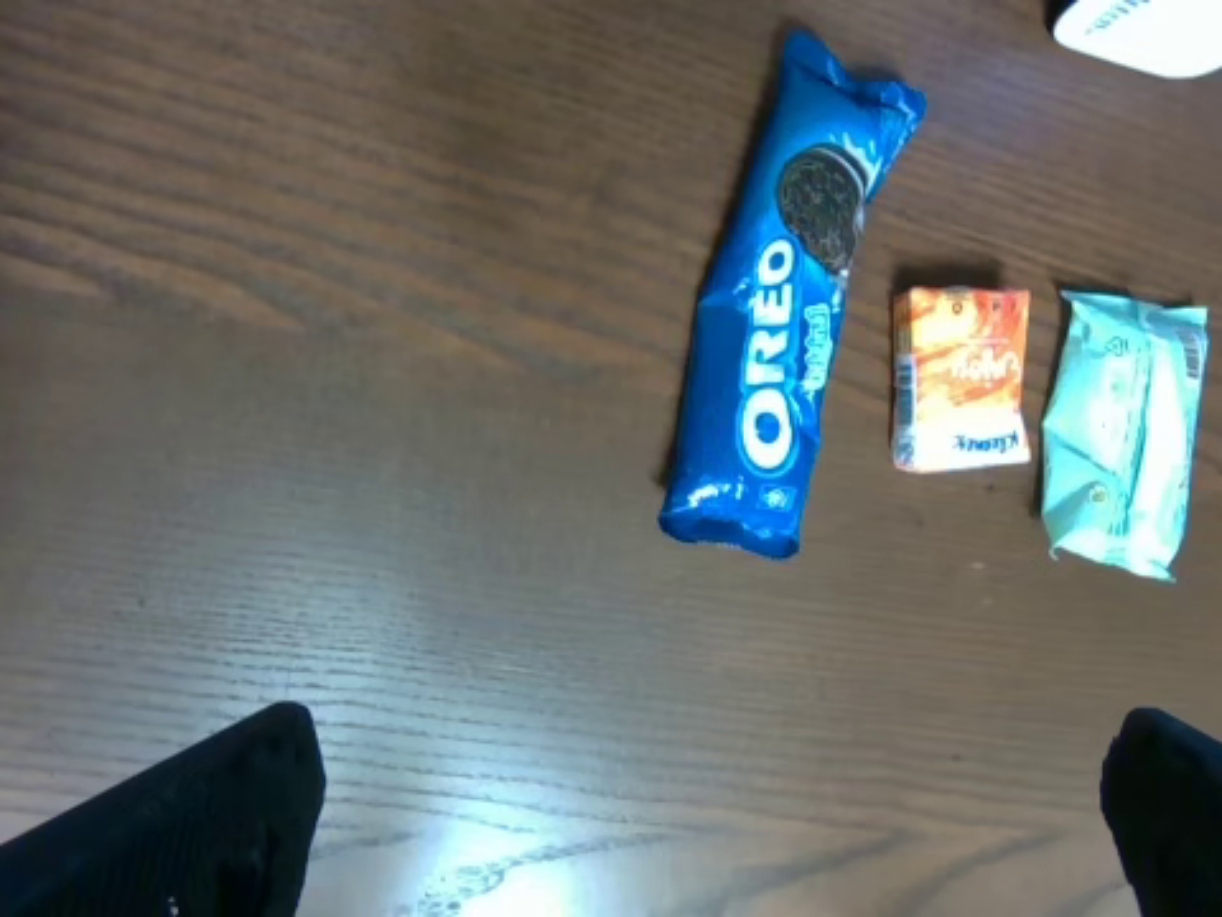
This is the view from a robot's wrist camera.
Question: From the camera's view, does putting your hand on the right side of the blue Oreo pack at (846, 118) and pushing move the blue Oreo pack toward the mint-green packet at (1123, 408)?
Answer: no

Question: Viewed from the camera, which direction does the blue Oreo pack move if it trades places with the mint-green packet at (1123, 408): left or right?
Answer: right

Question: If you stood beside the camera facing the same way as the lens, which side is the orange packet at (961, 327) on, right or left?
Answer: right

